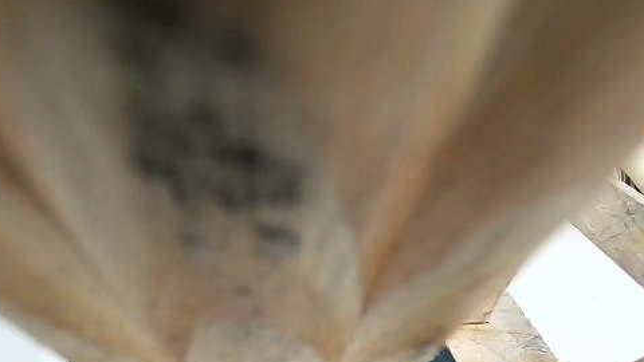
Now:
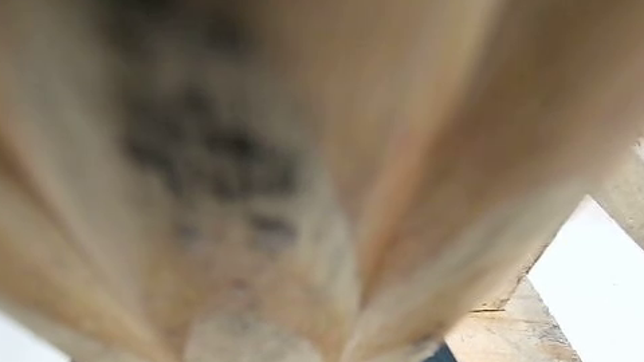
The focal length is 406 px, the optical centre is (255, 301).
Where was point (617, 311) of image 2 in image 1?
[591, 317]
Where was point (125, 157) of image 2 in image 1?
moved
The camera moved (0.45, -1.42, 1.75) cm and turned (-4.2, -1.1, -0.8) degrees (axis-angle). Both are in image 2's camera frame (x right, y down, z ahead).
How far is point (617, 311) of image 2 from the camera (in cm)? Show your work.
In image 1: (591, 317)
Lens distortion: small
Corrected for the turn = (591, 317) rotated by (4.2, 1.1, 0.8) degrees = (604, 292)
Disparity in y = 292 - 311 = -19 px
Pixels from centre = 292 - 301 = -9 px
Depth = (focal length * move down - pixels from centre * move ahead) / disparity = (406 * (-1.42) - (-9) * 1.75) / (-19) = (-576.52 - (-15.75)) / (-19) = -560.77 / (-19) = 29.5 cm
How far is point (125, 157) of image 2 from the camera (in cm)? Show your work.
In image 1: it moved, so can't triangulate
Depth ~ 4.1 cm
